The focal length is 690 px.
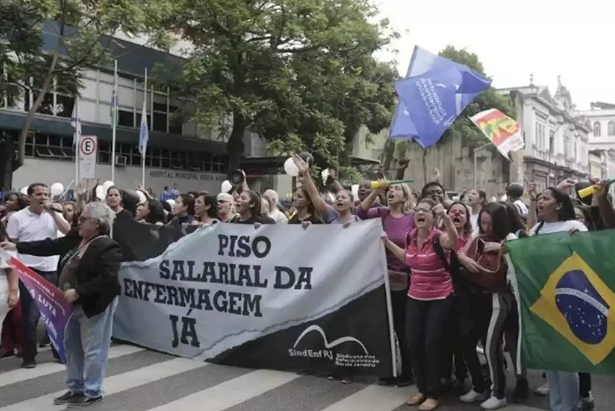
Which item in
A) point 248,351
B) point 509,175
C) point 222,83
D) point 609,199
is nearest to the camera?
point 609,199

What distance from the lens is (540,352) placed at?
4917 mm

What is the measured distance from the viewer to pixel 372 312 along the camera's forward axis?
6.24 metres

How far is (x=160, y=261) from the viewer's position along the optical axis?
761 centimetres

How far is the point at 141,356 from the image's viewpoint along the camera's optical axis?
752 centimetres

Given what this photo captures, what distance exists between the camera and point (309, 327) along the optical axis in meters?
6.55

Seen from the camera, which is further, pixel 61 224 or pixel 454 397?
pixel 61 224

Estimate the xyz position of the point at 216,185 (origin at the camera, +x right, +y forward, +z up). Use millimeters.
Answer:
(-4867, 37336, 1062)

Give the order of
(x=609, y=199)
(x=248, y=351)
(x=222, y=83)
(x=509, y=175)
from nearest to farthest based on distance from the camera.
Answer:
(x=609, y=199) < (x=248, y=351) < (x=222, y=83) < (x=509, y=175)

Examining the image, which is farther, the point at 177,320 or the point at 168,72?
the point at 168,72

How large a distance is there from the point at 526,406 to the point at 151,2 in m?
19.2

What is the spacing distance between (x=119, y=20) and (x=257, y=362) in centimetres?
1542

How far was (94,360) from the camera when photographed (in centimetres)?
576

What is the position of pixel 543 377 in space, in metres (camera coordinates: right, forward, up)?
(2.25, 6.54, -1.63)

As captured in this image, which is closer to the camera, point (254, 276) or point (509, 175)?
point (254, 276)

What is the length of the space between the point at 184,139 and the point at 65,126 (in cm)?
724

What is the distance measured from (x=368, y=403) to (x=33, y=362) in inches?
140

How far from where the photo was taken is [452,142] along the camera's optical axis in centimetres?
5359

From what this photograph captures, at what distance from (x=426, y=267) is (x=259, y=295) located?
1.95 m

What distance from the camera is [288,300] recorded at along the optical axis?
6.69 m

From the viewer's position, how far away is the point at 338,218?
694 cm

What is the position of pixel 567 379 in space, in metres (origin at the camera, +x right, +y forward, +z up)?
(1.86, 4.89, -1.24)

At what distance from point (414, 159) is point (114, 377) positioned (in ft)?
166
